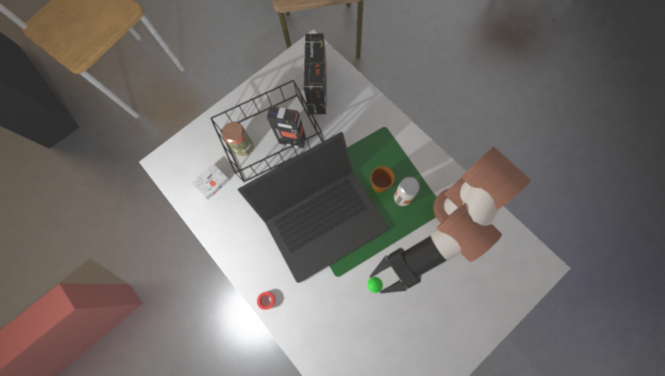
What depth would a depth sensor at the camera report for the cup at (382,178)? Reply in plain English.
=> Depth: 108.1 cm.
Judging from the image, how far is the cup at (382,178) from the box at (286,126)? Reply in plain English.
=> Somewhere around 33.5 cm.
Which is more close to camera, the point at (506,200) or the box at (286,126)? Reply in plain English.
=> That would be the point at (506,200).
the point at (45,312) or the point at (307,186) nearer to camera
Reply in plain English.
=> the point at (307,186)
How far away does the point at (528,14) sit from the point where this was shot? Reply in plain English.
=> I'd say 206.5 cm.
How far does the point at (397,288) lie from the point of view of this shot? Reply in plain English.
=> It's about 79.9 cm away.
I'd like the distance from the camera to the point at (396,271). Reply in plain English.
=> Maybe 78.1 cm.
